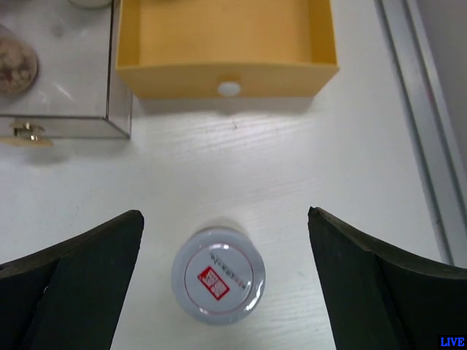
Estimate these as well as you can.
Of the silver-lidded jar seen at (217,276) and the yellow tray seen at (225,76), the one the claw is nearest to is the silver-lidded jar.
